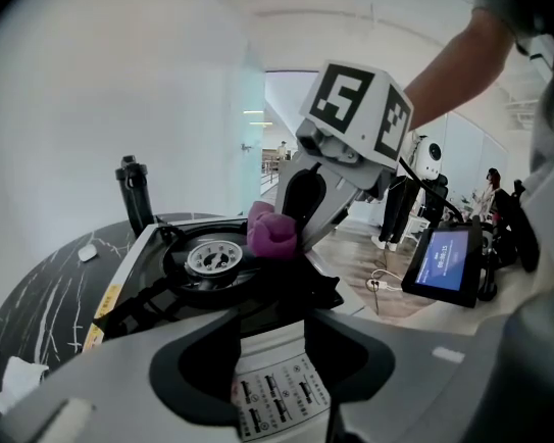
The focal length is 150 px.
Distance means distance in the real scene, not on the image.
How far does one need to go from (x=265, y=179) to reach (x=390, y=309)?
363.9 centimetres

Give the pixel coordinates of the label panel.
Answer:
(272, 393)

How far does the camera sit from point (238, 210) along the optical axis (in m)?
2.181

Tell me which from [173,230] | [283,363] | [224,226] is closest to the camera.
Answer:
[283,363]

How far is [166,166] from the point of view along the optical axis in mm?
895

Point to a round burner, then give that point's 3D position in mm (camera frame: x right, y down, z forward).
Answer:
(216,258), at (-76, 47, 183)

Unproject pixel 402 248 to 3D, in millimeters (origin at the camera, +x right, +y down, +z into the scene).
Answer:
(2001, 395, 2044)

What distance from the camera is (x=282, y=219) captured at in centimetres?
16.1

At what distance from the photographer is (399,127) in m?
0.100

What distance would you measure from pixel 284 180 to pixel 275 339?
0.578ft

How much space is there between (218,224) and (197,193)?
3.992ft

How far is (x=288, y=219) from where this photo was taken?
16.5 cm

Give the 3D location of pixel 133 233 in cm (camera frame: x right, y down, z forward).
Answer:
(-42.7, 2.7, 35.3)

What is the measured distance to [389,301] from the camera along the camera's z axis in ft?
3.844

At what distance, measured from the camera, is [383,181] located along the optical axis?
129 millimetres

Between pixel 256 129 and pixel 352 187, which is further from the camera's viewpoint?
pixel 256 129

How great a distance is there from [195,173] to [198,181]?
0.273 feet

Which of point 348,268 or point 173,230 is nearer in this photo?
point 173,230

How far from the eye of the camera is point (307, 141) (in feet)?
0.483
